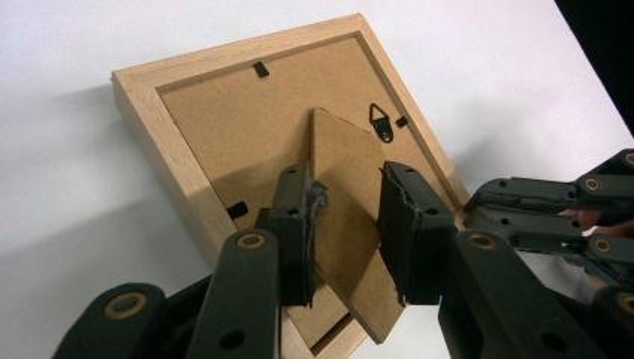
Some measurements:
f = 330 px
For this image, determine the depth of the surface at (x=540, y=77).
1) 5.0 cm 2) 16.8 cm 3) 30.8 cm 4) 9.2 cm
3
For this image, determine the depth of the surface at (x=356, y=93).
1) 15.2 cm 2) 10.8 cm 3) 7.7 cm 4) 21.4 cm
1
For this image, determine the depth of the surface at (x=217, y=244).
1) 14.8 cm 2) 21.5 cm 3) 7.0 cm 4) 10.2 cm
4
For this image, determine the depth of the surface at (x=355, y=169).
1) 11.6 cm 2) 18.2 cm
1
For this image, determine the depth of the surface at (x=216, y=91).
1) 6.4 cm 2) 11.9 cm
2
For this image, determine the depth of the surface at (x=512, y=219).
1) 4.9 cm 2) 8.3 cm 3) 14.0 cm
3
